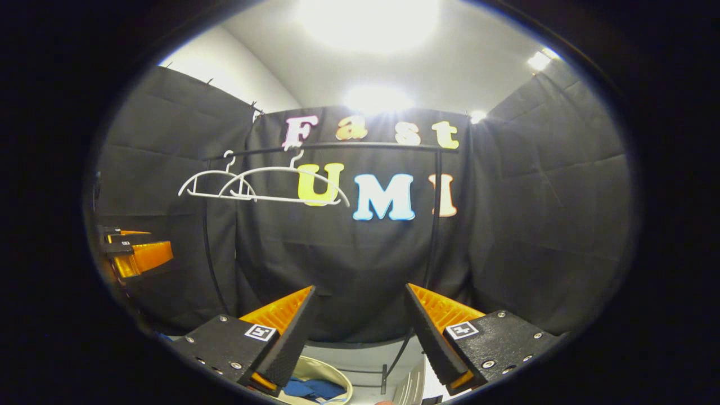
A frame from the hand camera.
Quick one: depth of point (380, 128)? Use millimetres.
1130 mm
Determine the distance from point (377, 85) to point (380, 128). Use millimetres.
1678 mm
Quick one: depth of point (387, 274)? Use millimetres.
959 mm
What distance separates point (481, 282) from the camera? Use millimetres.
687 mm
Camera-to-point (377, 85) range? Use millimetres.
2060 mm
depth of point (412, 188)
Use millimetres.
1007 mm
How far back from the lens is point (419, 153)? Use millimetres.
1045 mm
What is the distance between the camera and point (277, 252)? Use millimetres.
1021 mm
